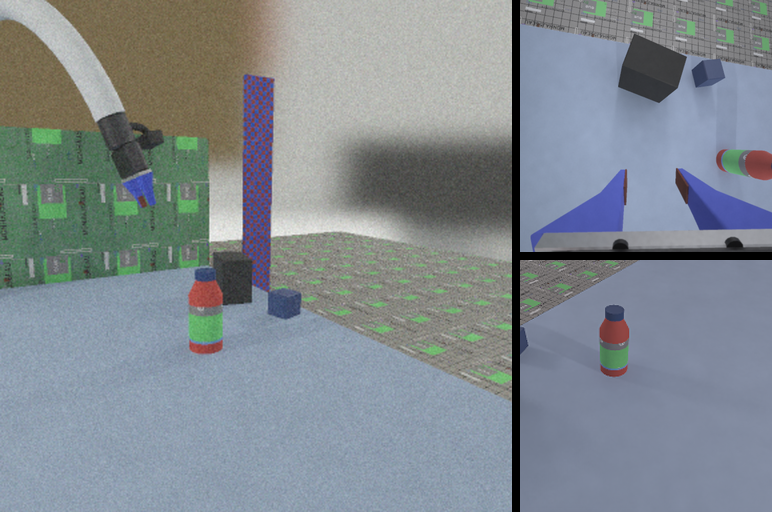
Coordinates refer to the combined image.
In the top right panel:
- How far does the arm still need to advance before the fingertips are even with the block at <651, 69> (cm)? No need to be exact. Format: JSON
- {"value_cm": 15}
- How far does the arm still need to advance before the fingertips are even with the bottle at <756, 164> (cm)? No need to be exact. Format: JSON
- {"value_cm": 13}
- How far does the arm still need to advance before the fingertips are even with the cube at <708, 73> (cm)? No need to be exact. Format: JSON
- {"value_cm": 22}
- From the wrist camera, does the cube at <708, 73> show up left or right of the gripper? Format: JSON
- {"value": "right"}
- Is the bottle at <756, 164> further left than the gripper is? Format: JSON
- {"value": false}
